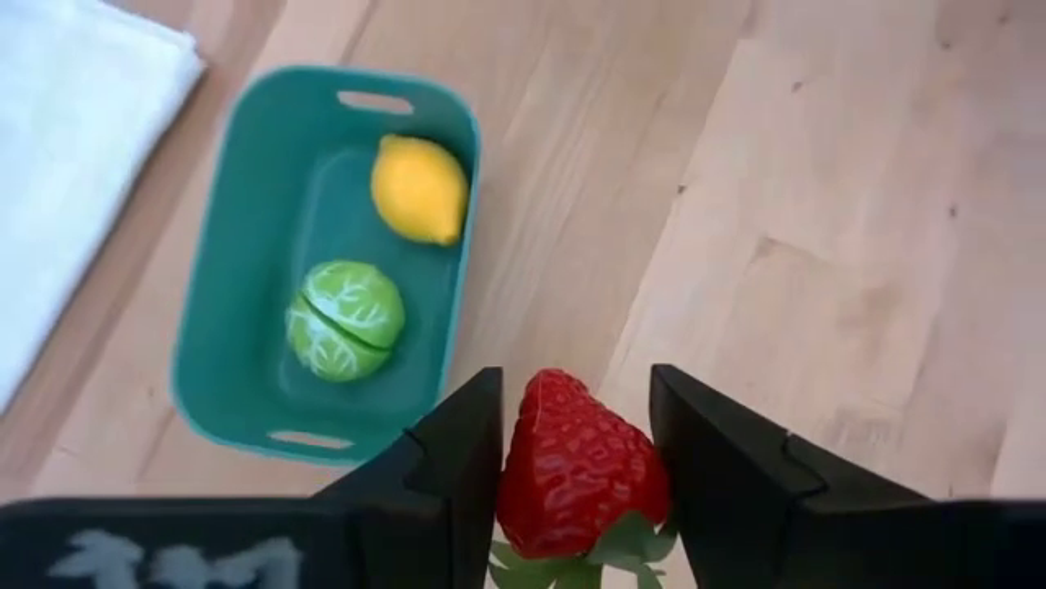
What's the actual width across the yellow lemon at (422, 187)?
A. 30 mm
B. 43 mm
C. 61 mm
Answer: B
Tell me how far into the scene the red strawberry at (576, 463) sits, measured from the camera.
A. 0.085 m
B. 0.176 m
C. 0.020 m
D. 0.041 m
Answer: A
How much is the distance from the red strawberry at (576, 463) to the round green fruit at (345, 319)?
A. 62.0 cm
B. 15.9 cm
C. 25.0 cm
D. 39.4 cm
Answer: B
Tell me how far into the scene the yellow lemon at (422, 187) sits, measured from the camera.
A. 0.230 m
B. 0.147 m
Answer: A
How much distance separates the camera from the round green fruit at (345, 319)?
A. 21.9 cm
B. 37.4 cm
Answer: A
